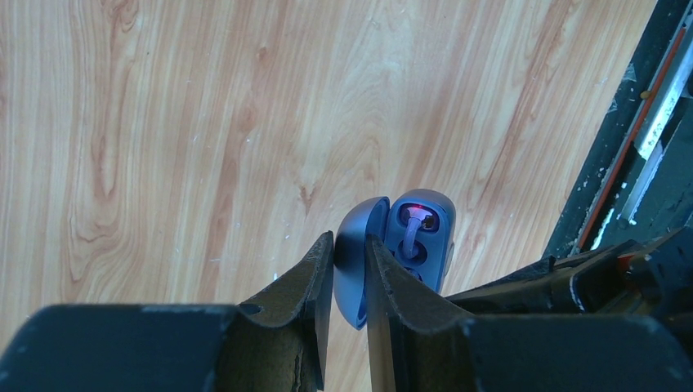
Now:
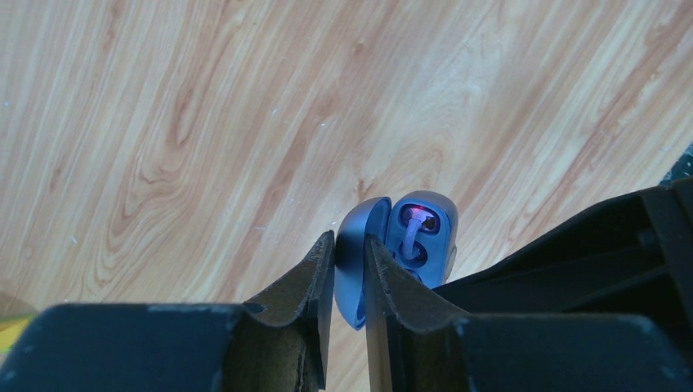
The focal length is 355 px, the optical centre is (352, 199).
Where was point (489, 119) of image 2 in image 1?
[416, 93]
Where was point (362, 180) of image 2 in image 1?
[303, 186]
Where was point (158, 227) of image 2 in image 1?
[111, 284]
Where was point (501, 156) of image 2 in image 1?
[438, 128]
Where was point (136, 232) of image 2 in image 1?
[90, 294]
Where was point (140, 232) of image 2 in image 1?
[95, 293]
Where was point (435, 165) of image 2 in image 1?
[373, 153]
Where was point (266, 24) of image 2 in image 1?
[160, 50]
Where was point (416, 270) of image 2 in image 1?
moved
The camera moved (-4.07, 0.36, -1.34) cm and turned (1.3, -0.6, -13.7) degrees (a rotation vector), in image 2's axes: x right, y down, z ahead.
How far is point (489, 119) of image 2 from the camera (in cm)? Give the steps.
In image 1: (416, 93)
Lens distortion: small
Corrected for the turn = (416, 93) rotated by (-1.3, 0.6, 13.7) degrees = (442, 120)
Parallax in x = 442 - 489 = -47 px
Pixels from centre = 442 - 352 = 90 px
Depth = (focal length × move right - pixels from centre × move ahead) / parallax = (355 × (-4.07) - 90 × (-1.34)) / (-47) = (-1444.85 - (-120.6)) / (-47) = -1324.25 / (-47) = 28.2 cm
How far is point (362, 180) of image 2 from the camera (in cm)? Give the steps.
In image 1: (303, 186)
Lens distortion: small
Corrected for the turn = (303, 186) rotated by (-1.3, 0.6, 13.7) degrees = (310, 183)
Parallax in x = 310 - 362 = -52 px
Pixels from centre = 310 - 352 = -42 px
Depth = (focal length × move right - pixels from centre × move ahead) / parallax = (355 × (-4.07) - (-42) × (-1.34)) / (-52) = (-1444.85 - 56.28) / (-52) = -1501.13 / (-52) = 28.9 cm
